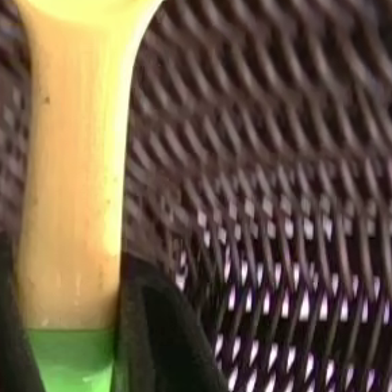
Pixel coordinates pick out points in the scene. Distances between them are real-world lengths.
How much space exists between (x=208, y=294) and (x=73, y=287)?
14.9cm

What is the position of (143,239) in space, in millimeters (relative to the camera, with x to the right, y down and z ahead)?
(-16, 13, 267)

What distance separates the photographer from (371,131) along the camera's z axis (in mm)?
208

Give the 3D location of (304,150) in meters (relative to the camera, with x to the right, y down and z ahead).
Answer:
(0.024, -0.010, 0.221)

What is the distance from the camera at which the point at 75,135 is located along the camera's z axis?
12.0cm

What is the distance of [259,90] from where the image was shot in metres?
0.208

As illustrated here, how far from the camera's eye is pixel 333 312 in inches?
9.92

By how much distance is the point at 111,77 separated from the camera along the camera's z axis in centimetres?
12.0

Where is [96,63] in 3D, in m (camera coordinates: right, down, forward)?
(-0.014, -0.018, 0.119)

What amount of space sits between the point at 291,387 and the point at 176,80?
95mm

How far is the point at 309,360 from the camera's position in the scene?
253 mm

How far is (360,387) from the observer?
0.805ft

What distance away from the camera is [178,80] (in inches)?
8.40

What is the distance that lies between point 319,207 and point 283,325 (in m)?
0.040

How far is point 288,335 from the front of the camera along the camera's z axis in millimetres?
257
